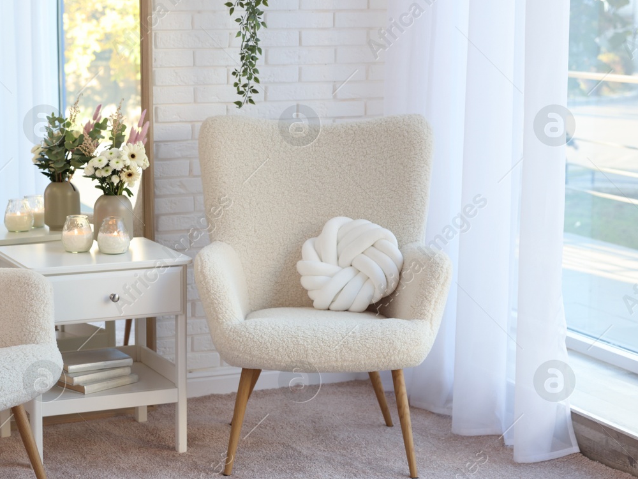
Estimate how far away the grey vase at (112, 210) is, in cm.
287.3
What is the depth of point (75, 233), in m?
2.81
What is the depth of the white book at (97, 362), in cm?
285.9
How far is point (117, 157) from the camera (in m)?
2.85
